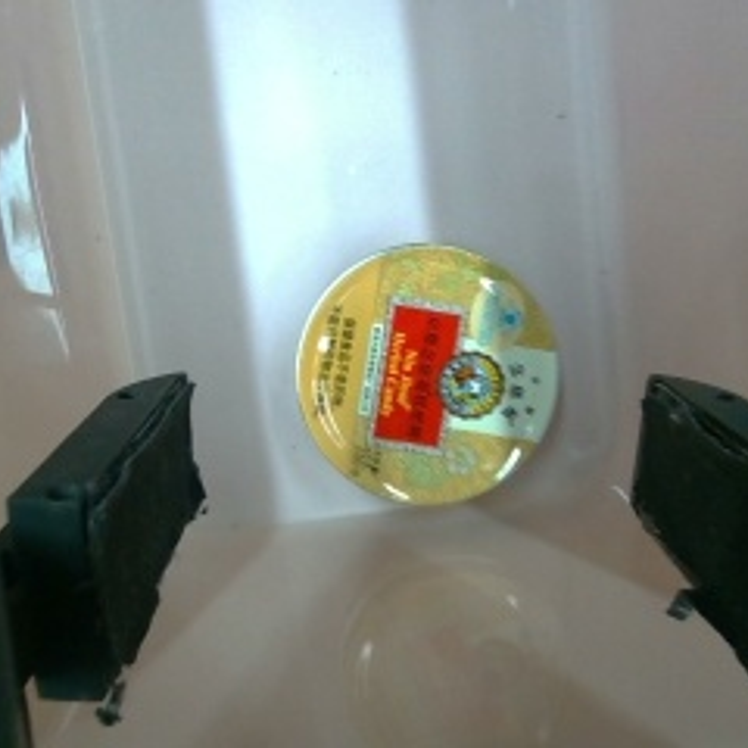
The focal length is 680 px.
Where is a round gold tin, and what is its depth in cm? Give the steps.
Position in the image: (428, 375)
Edge pixels: (314, 318), (542, 432)
Apparent size = √((542 - 314)² + (432 - 318)²) = 255 px
Actual size ≈ 6.8 cm
Distance = focal length × actual size / apparent size = 680 × 6.8 / 255 = 18.1 cm
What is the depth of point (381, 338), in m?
0.18
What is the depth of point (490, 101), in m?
0.19
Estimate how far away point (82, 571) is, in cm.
6.5
